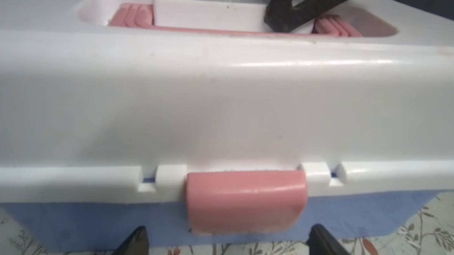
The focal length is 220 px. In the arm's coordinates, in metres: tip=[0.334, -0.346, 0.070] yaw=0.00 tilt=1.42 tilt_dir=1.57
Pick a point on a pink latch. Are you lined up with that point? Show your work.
Pink latch: at (235, 203)
Going straight down, the gripper lands at: (227, 239)
Gap right in the picture ≈ 0.002 m
Gap up in the picture ≈ 0.002 m
Picture right, in the arm's axes = (cos(yaw), sin(yaw)) = (cos(0.00), sin(0.00)) = (1.000, 0.000)
Picture up, in the arm's axes = (-sin(yaw), cos(yaw)) = (0.000, 1.000)
Move = gap right × picture right + gap up × picture up = 0.002 × (1.000, 0.000) + 0.002 × (0.000, 1.000) = (0.002, 0.002) m
Goal = tip + move = (0.334, -0.346) + (0.002, 0.002) = (0.336, -0.344) m
Length of the move = √(0.002² + 0.002²) = 0.003 m
Lined up (within 0.02 m)? 0.003 < 0.02, so yes
